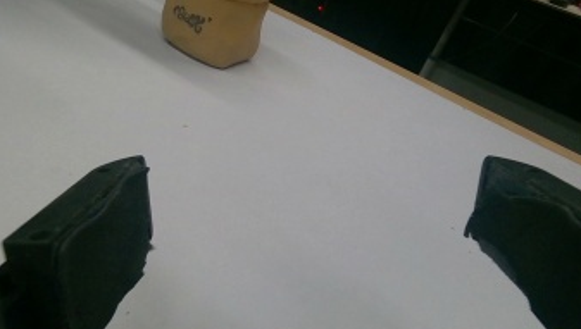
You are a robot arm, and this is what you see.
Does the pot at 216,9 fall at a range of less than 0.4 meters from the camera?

yes

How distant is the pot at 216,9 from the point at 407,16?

about 1.505 meters

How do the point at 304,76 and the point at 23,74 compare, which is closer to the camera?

the point at 23,74

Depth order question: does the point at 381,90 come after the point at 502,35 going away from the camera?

no

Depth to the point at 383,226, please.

about 0.215 meters

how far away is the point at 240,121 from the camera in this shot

about 0.257 meters

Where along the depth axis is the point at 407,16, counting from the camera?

about 1.578 meters

